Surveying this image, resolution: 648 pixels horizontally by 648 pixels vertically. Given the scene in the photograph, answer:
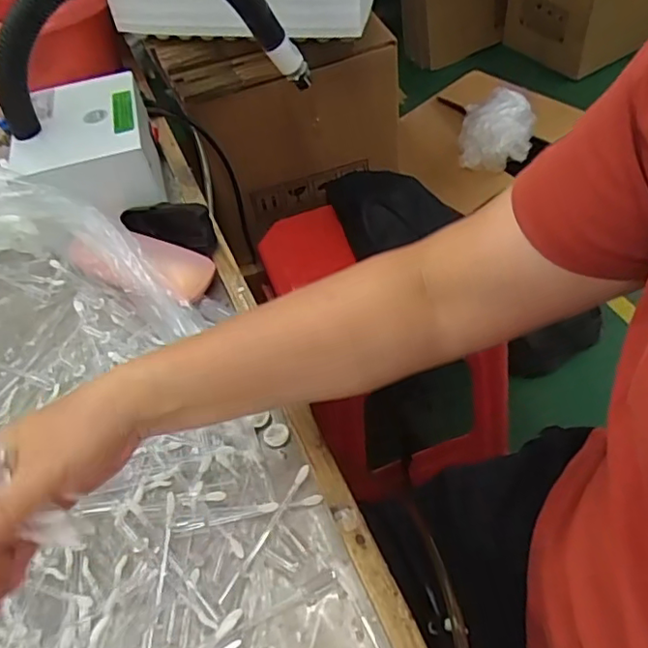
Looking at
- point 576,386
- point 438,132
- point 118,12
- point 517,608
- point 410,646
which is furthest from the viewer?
point 438,132

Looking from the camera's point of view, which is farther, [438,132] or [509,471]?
[438,132]

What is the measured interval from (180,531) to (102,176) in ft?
1.110

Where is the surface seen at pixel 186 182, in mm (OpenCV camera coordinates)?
(-151, -155, 638)

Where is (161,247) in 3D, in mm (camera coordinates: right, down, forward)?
(-155, -73, 557)

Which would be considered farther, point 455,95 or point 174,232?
point 455,95

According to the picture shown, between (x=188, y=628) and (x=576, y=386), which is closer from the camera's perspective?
(x=188, y=628)

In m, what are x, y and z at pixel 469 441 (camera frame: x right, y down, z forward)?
(0.232, 0.187, 0.938)

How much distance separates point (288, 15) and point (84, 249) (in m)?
0.359

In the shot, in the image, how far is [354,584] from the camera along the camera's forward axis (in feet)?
1.293

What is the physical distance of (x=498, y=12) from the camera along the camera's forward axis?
1989mm

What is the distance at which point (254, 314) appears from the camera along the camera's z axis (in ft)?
1.241

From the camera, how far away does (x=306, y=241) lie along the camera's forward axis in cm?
84.4

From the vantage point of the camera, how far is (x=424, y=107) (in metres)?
1.301

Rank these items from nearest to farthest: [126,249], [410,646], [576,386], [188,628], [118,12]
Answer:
[410,646] → [188,628] → [126,249] → [118,12] → [576,386]

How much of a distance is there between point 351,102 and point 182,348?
0.631 metres

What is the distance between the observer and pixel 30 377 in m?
0.523

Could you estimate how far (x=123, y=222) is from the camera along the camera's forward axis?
59.6 cm

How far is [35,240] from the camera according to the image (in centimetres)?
58.8

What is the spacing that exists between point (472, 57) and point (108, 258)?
1.914 m

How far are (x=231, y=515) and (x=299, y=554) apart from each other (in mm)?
55

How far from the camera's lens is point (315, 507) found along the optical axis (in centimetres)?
42.9

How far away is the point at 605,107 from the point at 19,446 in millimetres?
349
